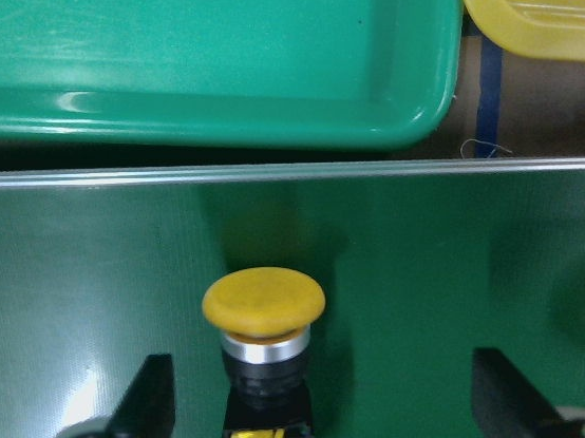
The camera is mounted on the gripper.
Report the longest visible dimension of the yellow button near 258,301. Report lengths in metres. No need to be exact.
0.04 metres end to end.
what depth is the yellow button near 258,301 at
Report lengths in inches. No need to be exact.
The camera is 6 inches from the yellow button near 258,301.
